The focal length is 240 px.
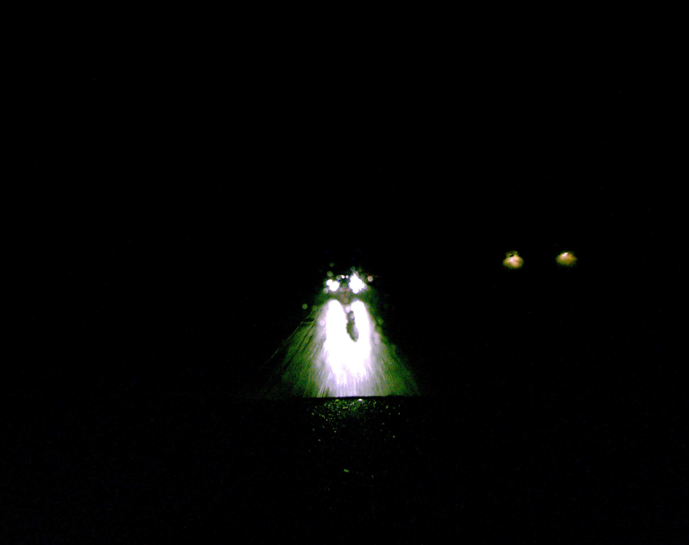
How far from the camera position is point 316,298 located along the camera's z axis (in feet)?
54.7

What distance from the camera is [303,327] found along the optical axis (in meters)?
7.85

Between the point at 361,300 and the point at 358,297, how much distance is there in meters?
2.31

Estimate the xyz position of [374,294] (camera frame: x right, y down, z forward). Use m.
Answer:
(2.18, 1.48, 18.31)

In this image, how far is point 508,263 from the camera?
68.9 meters

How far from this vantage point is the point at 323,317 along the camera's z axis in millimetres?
9369

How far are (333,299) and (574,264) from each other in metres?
84.5

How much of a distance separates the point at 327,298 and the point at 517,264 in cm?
7259

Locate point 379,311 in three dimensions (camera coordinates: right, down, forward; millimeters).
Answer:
(1440, 1564, 10395)

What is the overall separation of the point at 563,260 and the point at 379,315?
84.7 m

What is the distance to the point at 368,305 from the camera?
491 inches

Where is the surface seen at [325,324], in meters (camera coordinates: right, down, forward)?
(-0.69, 1.67, 8.17)

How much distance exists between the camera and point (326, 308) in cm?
1181

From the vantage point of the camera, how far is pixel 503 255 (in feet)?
226

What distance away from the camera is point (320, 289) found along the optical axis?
25071 millimetres

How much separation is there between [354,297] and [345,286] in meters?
0.99

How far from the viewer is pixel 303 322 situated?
8.59 m

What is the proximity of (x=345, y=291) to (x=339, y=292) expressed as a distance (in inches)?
16.7
